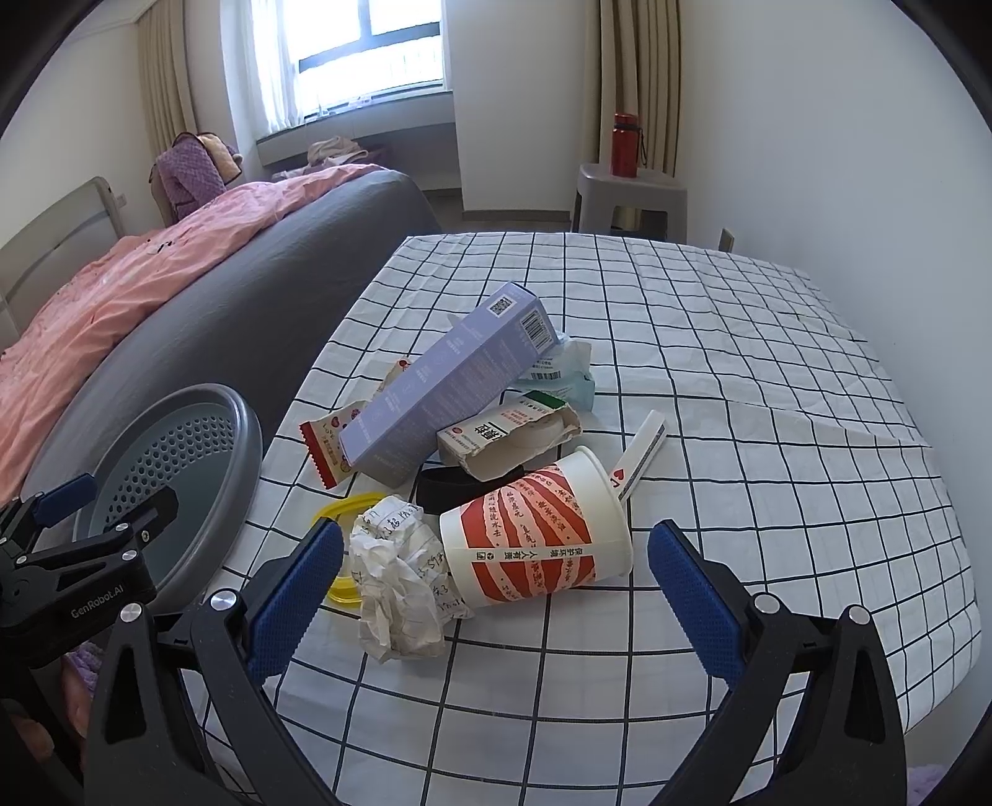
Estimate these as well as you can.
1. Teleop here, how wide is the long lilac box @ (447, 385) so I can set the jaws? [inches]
1.9 inches
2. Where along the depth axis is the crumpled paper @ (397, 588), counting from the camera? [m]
0.138 metres
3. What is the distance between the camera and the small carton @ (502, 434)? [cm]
21.7 centimetres
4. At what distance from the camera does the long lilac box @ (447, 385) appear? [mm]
218 millimetres
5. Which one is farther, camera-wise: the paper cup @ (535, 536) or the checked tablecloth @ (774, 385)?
the checked tablecloth
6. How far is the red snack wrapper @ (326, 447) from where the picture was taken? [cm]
23.9 centimetres
